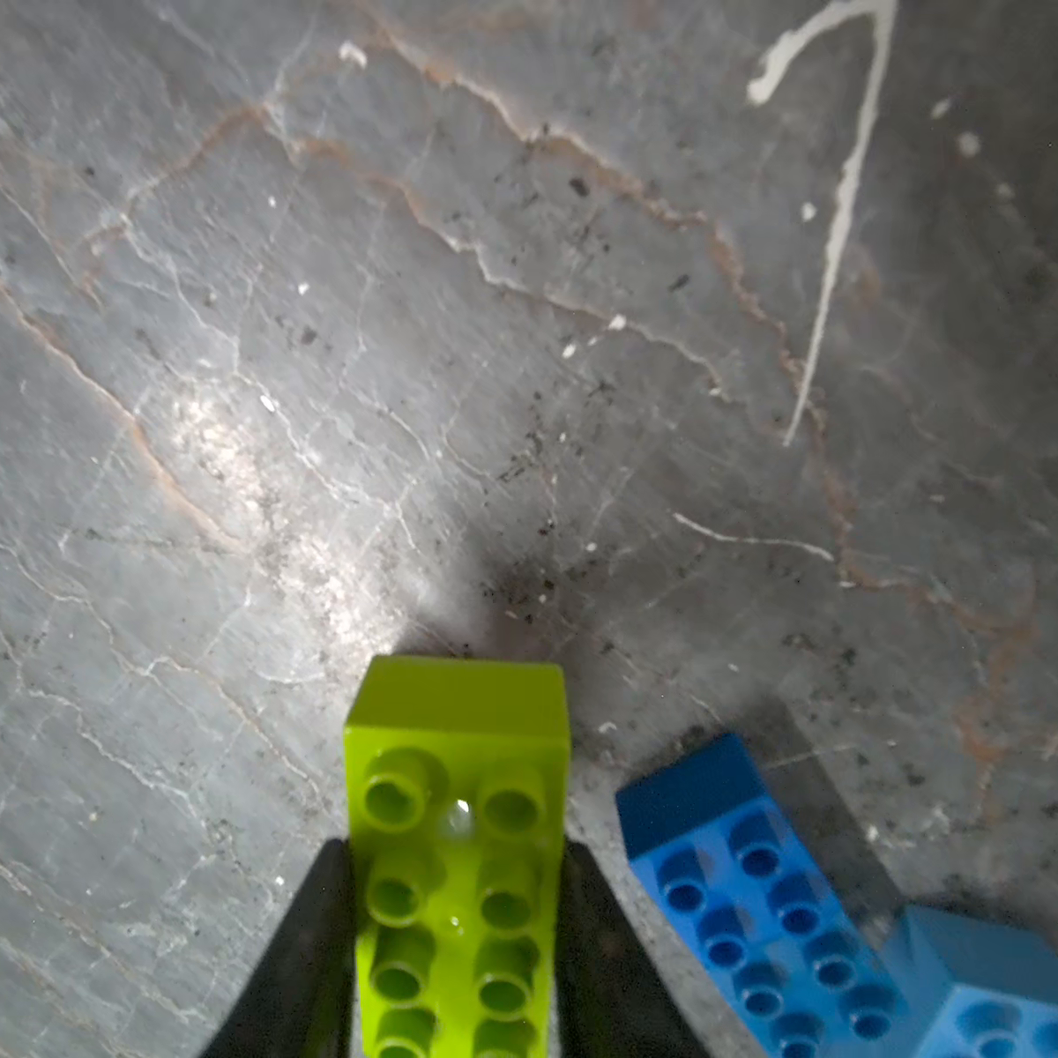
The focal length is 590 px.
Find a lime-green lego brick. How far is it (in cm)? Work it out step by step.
Position in the image: (458, 743)
Endpoints: (354, 857), (561, 857)
Apparent size = 561 - 354 = 207 px
Physical size ≈ 3.0 cm
Depth = focal length * physical size / apparent size = 590 * 3.0 / 207 = 8.6 cm
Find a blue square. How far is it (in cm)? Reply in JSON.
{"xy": [717, 853], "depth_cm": 11.9}
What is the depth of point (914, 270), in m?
0.102
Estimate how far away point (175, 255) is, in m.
0.113
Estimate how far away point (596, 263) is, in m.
0.106
